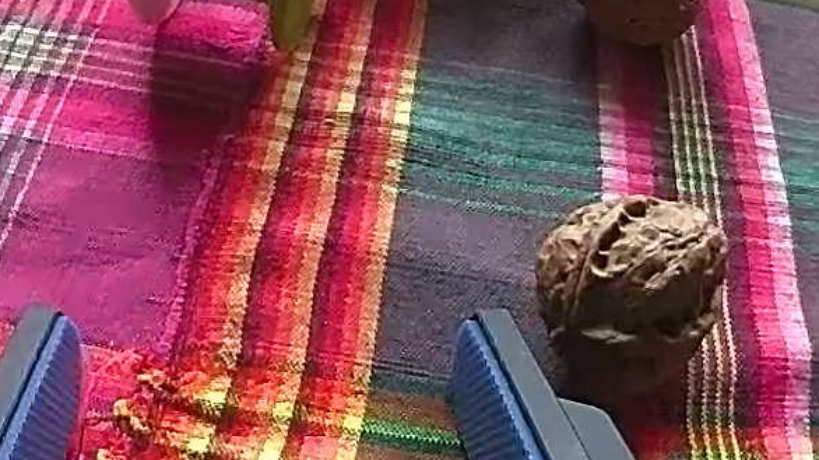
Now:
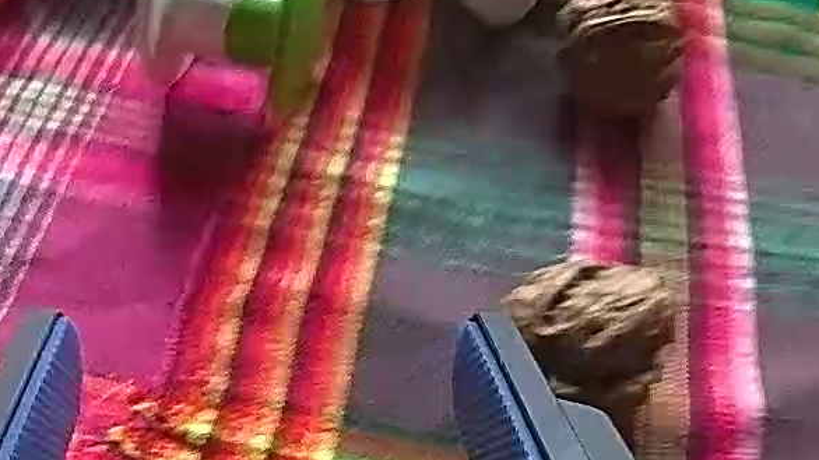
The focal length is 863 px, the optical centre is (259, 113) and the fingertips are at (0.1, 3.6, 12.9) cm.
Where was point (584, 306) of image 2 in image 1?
[639, 245]
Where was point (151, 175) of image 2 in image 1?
[144, 119]
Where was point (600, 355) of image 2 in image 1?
[655, 298]
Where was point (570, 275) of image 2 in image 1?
[617, 213]
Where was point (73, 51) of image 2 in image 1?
out of view
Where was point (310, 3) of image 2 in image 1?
out of view
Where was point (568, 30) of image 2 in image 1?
out of view
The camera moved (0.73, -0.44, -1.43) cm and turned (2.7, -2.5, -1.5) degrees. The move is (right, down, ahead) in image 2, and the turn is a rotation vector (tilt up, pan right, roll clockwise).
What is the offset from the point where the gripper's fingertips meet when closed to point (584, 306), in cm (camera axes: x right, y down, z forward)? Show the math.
In image 1: (639, 245)
Lens distortion: noticeable, but triangulation still works here
With the camera's turn undone = (639, 245) rotated by (-2.7, 2.5, 1.5) degrees = (684, 301)
Parallax in x = 684 - 584 = 100 px
Pixels from centre = 684 - 259 = 425 px
Depth = (focal length * move right - pixels from centre * move ahead) / parallax = (863 * 0.73 - 425 * (-1.43)) / 100 = (629.99 - (-607.75)) / 100 = 1237.74 / 100 = 12.4 cm
Right of the camera ≈ 5.0 cm
Down from the camera ≈ 3.0 cm
From the fingertips = (right, down, depth) - fingertips = (5.0, 3.0, 12.4) - (0.1, 3.6, 12.9) = (4.9, -0.6, -0.5) cm
Would the fingertips close on that exact spot? maybe
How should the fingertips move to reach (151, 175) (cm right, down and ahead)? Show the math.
In image 1: (144, 119)
Lens distortion: small
With the camera's turn undone = (144, 119) rotated by (-2.7, 2.5, 1.5) degrees = (181, 157)
Parallax in x = 181 - 151 = 30 px
Pixels from centre = 181 - 259 = -78 px
Depth = (focal length * move right - pixels from centre * move ahead) / parallax = (863 * 0.73 - (-78) * (-1.43)) / 30 = (629.99 - 111.54) / 30 = 518.45 / 30 = 17.3 cm
Right of the camera = (x - centre x) * depth / focal length = (151 - 259) * 17.3 / 863 = -2.2 cm
Down from the camera = (y - centre y) * depth / focal length = (175 - 113) * 17.3 / 863 = 1.2 cm
From the fingertips = (right, down, depth) - fingertips = (-2.2, 1.2, 17.3) - (0.1, 3.6, 12.9) = (-2.3, -2.4, 4.4) cm
Would the fingertips close on that exact spot? no
